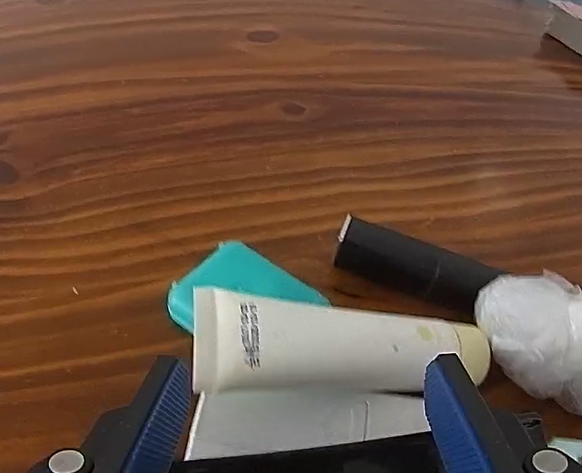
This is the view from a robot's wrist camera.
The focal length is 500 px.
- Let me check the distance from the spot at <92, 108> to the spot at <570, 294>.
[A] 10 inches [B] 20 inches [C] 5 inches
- A
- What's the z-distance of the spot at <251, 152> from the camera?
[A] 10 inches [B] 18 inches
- A
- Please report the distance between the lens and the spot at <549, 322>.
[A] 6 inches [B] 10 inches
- A
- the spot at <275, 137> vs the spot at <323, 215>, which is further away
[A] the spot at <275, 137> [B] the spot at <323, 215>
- A
